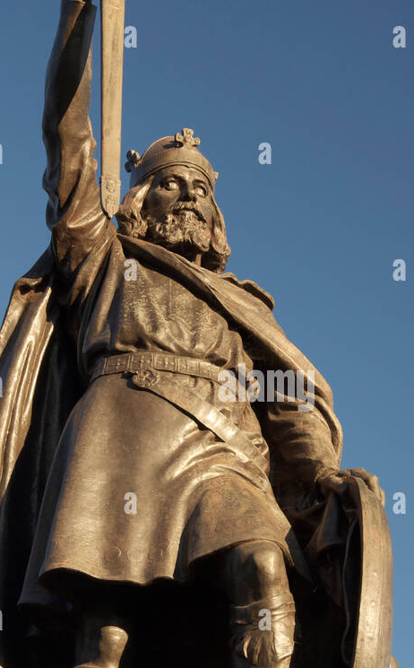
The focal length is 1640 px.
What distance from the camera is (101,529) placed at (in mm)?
7674

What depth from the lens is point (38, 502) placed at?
8.54 meters

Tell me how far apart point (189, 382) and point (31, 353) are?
0.94 metres

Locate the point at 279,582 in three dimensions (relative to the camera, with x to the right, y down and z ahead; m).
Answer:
(0.33, 1.13, 7.41)

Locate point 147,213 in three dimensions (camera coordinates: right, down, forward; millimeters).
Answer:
(-336, -678, 9386)

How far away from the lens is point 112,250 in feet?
29.3

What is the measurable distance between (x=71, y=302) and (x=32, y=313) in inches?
8.5

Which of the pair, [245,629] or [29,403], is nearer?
[245,629]

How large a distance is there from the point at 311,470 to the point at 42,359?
1561 millimetres

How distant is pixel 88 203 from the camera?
8905mm

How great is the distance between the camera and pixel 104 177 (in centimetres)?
847

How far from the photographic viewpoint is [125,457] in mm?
7951

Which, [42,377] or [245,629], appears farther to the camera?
[42,377]

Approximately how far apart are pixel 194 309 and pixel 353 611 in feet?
6.78

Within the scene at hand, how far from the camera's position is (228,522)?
764 cm

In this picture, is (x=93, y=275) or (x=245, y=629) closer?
(x=245, y=629)

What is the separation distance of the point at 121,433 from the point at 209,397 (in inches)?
23.0

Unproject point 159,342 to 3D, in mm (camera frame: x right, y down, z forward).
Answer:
(-242, 47, 8487)

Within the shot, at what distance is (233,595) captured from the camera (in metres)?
7.48

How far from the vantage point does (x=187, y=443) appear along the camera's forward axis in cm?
808

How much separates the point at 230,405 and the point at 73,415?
0.83m
